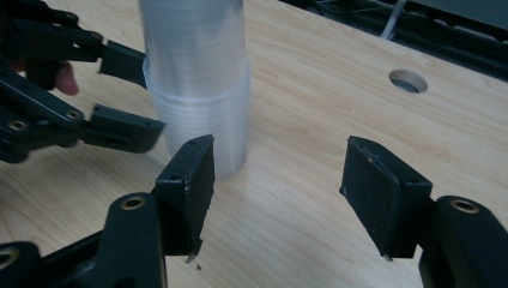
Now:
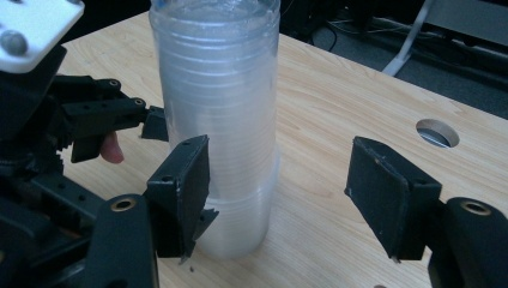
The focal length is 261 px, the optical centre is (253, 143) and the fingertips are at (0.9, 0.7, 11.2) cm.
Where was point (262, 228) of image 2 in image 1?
[240, 151]
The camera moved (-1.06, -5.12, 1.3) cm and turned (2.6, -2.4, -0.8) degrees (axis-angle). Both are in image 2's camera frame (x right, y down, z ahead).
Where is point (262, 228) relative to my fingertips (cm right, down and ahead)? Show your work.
In image 1: (240, 151)
Lens distortion: small
Without the rotation = (240, 151) rotated by (-2.6, 2.4, 0.8) degrees = (251, 163)
Shift in y = 163 - 228 = -65 px
Pixels from centre = 163 - 143 = 20 px
Depth = (focal length · move down - pixels from centre · move ahead) / shift = (261 · (-5.12) - 20 · 1.3) / (-65) = (-1336.32 - 26) / (-65) = -1362.32 / (-65) = 21.0 cm
Right of the camera = (x - centre x) · depth / focal length = (262 - 253) · 21.0 / 261 = 0.7 cm
Down from the camera = (y - centre y) · depth / focal length = (228 - 143) · 21.0 / 261 = 6.8 cm
Offset = (right, down, depth) - fingertips = (0.7, 6.8, 21.0) - (0.9, 0.7, 11.2) = (-0.2, 6.1, 9.8) cm
Between the fingers? no
